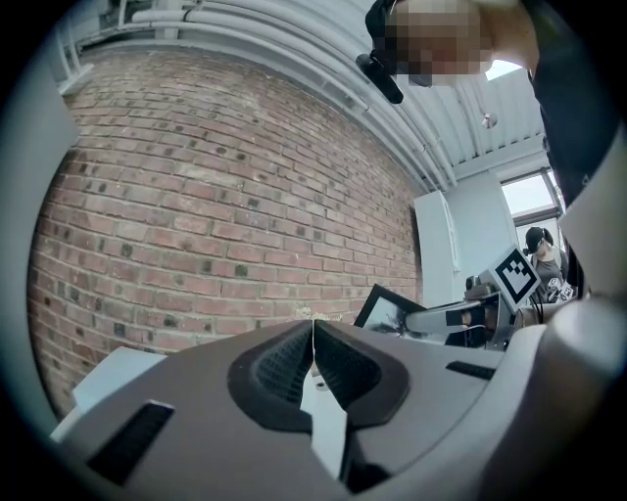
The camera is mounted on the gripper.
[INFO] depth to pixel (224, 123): 46.2 cm.
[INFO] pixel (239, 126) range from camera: 49.8 cm.
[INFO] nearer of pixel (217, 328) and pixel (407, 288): Pixel (217, 328).
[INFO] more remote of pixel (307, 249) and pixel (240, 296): Pixel (307, 249).
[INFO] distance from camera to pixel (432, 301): 100.9 cm.
